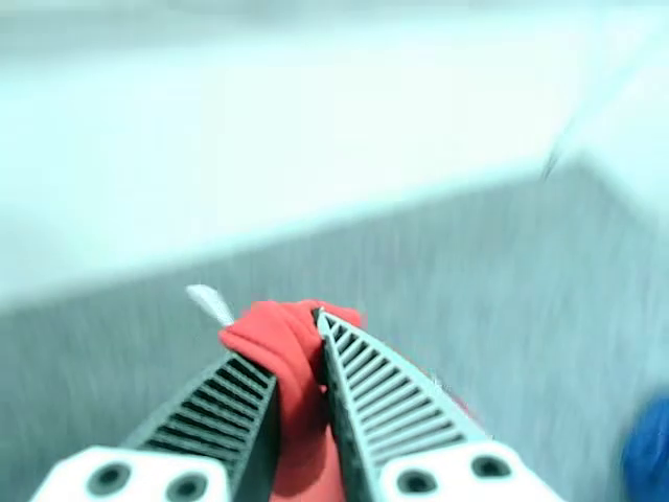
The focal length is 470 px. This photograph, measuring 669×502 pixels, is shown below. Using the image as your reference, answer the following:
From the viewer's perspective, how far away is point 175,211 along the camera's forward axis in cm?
52.4

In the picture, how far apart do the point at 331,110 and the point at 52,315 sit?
1.094 ft

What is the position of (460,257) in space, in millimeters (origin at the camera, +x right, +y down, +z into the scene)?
(161, 14, 569)

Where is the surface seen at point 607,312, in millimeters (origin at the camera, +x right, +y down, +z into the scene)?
(327, 76, 554)

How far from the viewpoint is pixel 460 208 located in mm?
630

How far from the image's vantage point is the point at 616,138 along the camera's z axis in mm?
721

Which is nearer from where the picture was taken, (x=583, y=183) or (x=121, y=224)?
(x=121, y=224)

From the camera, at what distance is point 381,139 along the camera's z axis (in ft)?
1.828

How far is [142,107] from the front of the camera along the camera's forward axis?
0.430 metres

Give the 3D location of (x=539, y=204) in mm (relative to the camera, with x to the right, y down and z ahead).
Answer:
(299, -59, 667)

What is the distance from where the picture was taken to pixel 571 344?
1.684 ft

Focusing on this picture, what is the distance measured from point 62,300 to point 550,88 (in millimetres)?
605

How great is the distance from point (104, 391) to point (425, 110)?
43.7 cm

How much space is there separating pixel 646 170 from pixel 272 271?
24.02 inches

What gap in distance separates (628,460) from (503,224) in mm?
302

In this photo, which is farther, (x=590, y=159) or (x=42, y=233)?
(x=590, y=159)

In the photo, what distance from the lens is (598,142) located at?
729 mm

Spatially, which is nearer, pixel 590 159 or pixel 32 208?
pixel 32 208

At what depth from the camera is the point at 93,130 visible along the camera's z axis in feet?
1.419

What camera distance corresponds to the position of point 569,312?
0.543 m

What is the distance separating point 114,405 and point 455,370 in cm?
30.8
